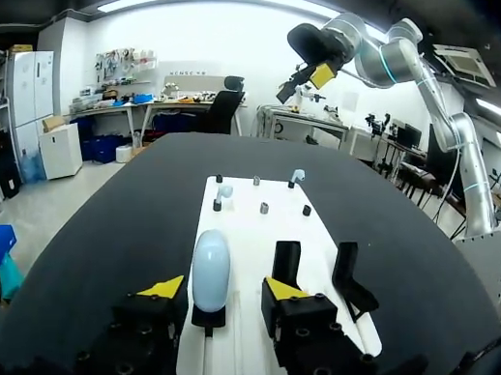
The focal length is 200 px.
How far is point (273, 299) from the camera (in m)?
0.09
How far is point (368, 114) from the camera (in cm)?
237.9
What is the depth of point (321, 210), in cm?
29.4
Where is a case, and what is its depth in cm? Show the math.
Position in the image: (211, 268)
Opposite edges: (192, 271), (229, 271)
Size in pixels = 229 − 192 = 37 px
Actual size ≈ 2.1 cm
Depth = focal length × actual size ÷ size in pixels = 200 × 2.1 ÷ 37 = 11.4 cm
